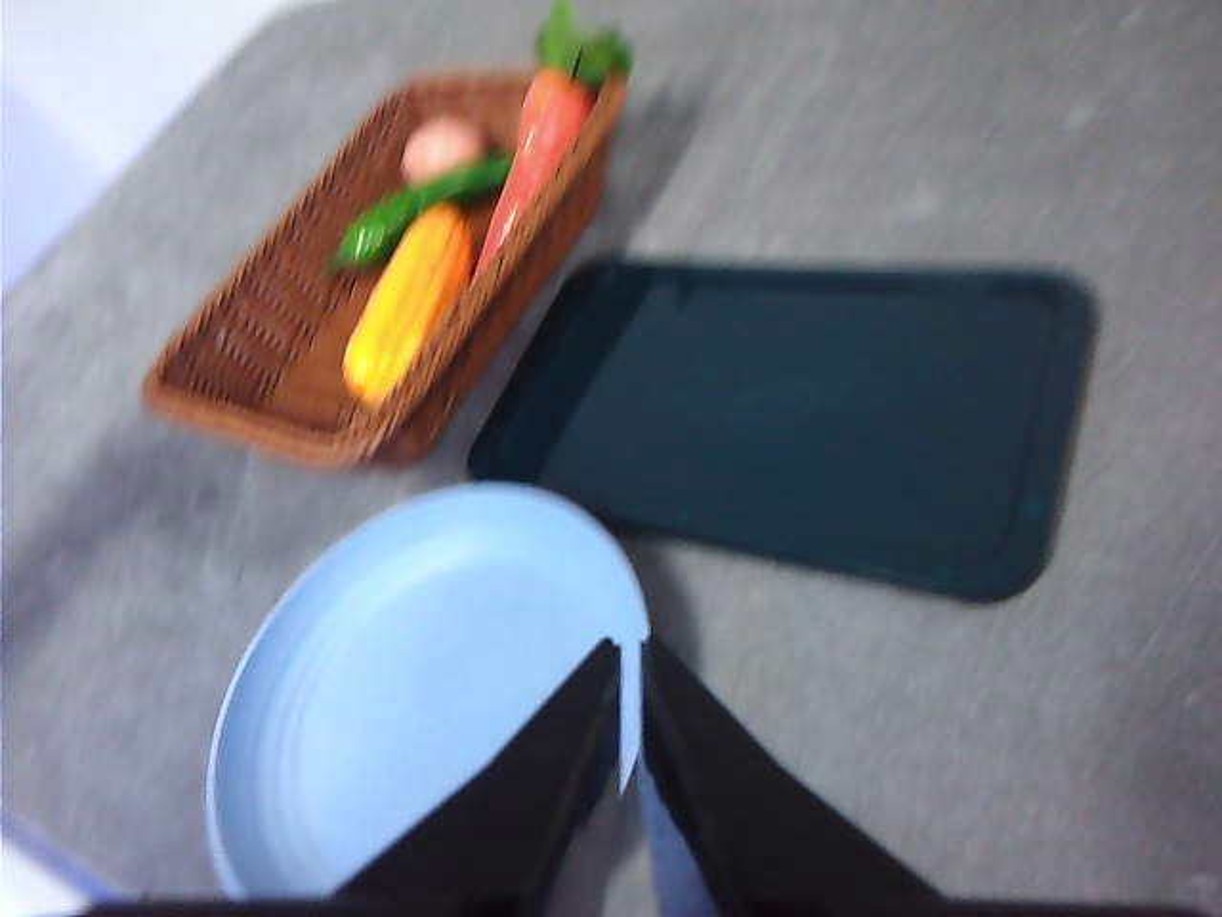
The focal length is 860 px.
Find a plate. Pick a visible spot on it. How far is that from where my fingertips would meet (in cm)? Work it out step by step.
Where the fingertips would meet: pixel (633, 662), depth ~ 12.3 cm
Plate: pixel (430, 631), depth ~ 39.4 cm
Ahead = object depth - fingertip depth = 39.4 - 12.3 = 27.1 cm
Right of the fingertips ~ -9.1 cm
Down from the fingertips ~ 5.1 cm
Distance = sqrt(ahead**2 + right**2 + down**2) = sqrt(27.1**2 + (-9.1)**2 + 5.1**2) = 29.0 cm
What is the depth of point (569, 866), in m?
0.077
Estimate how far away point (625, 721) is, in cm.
32.6
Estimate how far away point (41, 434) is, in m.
0.613
